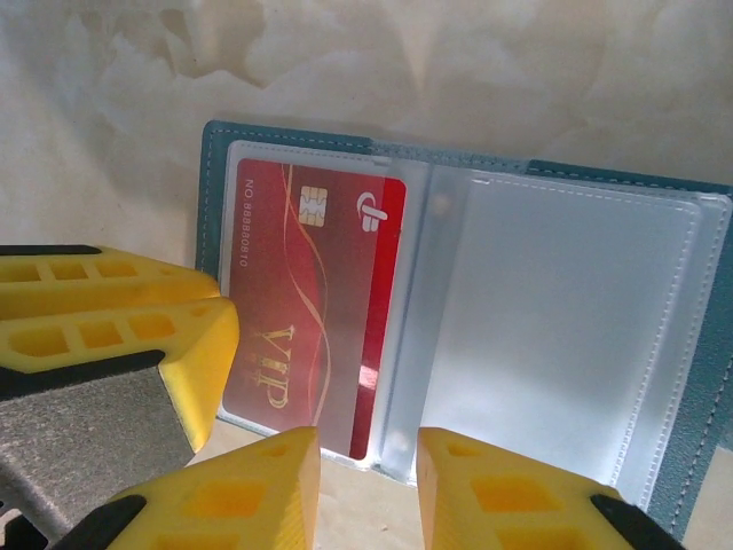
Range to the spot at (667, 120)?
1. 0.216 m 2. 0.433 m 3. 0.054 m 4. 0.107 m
4
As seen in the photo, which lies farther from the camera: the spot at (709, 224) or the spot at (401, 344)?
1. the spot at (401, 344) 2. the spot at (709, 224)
1
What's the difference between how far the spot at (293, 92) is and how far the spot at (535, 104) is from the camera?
0.022 m.
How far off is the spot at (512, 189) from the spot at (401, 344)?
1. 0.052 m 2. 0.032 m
1
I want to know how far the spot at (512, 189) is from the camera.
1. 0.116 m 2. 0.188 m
1
